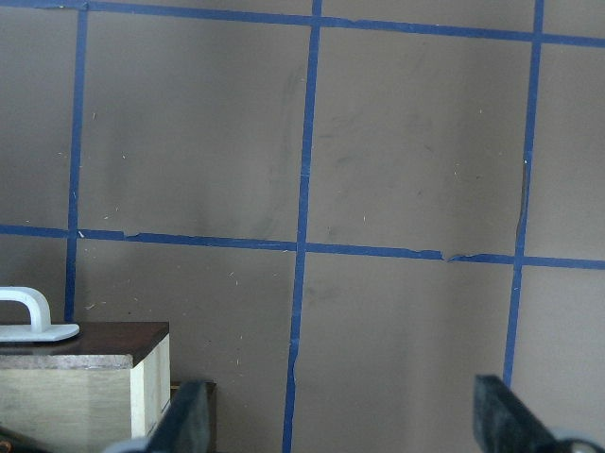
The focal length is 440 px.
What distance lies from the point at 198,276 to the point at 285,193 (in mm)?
129

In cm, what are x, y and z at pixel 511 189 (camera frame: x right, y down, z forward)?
(22.4, -4.2, 47.1)

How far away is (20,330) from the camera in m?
0.35

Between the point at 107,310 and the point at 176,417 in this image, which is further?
the point at 107,310

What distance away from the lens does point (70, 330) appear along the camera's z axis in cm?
34.9

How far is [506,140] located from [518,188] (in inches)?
2.10

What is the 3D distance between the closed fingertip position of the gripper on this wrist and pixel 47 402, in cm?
29.5

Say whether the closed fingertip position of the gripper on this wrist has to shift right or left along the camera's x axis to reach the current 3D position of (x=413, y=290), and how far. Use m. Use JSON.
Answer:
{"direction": "right", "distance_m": 0.107}

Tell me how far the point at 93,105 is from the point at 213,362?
302 millimetres

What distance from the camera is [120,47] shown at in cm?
45.5

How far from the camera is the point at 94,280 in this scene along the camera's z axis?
469mm

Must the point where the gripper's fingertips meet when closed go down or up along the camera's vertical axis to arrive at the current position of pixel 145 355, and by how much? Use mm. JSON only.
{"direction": "down", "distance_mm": 37}

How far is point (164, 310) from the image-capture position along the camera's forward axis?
0.47 metres

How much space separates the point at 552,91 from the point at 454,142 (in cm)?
11.8

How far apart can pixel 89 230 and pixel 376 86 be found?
34.0cm

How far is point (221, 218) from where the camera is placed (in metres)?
0.47

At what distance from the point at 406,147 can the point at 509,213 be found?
0.435ft

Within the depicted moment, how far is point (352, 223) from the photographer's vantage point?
0.47m

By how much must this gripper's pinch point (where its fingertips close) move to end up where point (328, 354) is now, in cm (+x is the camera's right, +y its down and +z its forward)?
(1.5, 8.0, 31.8)

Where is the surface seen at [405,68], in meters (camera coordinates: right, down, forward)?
(0.107, -0.168, 0.461)

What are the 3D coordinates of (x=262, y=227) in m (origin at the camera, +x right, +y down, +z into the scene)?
(-0.044, 0.000, 0.469)

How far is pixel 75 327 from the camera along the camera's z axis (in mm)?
353

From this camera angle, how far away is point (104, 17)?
453 millimetres

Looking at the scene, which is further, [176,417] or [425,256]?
[425,256]
